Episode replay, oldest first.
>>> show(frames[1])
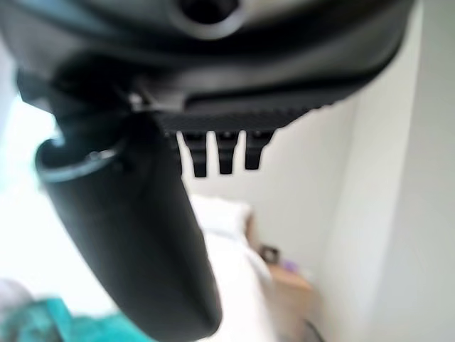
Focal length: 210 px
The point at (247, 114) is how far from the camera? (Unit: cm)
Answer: 7.0 centimetres.
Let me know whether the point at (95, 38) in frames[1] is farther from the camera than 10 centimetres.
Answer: No.
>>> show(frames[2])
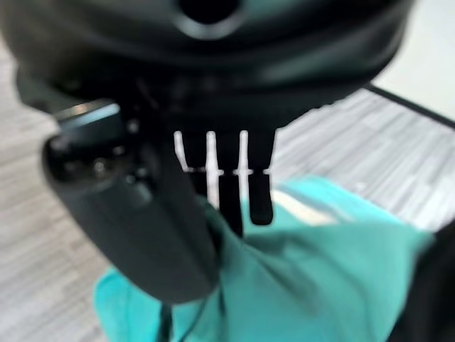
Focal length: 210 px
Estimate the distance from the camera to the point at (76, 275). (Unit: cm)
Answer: 59.0 centimetres.
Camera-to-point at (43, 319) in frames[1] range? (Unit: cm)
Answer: 26.8 centimetres.
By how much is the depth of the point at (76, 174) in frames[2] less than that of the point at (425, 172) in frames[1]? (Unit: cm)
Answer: 80.2 centimetres.
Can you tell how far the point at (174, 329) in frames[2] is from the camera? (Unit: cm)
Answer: 11.3 centimetres.
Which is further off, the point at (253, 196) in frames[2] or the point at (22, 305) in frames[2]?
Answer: The point at (22, 305) in frames[2].
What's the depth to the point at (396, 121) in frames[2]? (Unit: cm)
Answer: 134.4 centimetres.
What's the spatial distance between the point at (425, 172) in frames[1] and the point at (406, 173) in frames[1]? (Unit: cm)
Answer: 7.1 centimetres.
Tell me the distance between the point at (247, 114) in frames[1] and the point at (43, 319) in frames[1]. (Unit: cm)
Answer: 36.9 centimetres.
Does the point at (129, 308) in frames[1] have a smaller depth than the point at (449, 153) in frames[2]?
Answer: Yes.
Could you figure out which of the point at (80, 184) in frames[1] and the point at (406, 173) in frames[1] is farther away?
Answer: The point at (406, 173) in frames[1].
